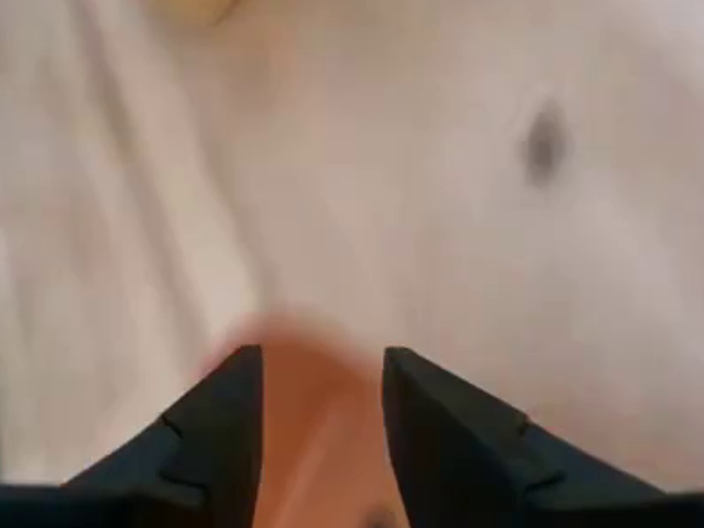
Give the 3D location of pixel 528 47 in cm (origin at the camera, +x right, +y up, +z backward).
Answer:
(7.2, 9.0, -25.3)

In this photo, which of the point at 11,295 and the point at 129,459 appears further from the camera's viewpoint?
the point at 11,295

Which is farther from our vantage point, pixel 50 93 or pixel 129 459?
pixel 50 93

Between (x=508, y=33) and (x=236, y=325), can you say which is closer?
(x=508, y=33)

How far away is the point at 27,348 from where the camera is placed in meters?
0.36

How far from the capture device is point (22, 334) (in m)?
0.37

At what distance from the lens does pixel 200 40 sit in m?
0.35

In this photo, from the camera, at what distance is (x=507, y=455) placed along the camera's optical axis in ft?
0.22

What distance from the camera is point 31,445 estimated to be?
340 mm

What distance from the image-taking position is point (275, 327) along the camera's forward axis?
277 millimetres

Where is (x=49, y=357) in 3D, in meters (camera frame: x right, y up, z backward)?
(-0.195, -0.061, -0.350)

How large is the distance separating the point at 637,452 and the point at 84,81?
1.311ft

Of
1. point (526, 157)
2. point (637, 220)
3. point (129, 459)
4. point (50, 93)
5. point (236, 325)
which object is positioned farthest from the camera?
point (50, 93)

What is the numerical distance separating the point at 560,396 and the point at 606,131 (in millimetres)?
100

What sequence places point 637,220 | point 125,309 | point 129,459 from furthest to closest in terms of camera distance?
point 125,309 > point 637,220 > point 129,459

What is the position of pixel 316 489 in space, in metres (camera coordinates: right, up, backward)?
(-0.016, -0.097, -0.248)

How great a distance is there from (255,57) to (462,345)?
19.9 cm

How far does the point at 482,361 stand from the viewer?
232 millimetres

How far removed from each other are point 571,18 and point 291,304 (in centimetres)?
16.9

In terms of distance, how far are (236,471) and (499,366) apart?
173mm

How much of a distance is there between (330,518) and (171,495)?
0.21 metres

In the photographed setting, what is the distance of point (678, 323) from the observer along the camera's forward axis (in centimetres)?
20.7

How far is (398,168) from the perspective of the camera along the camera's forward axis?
0.27 metres
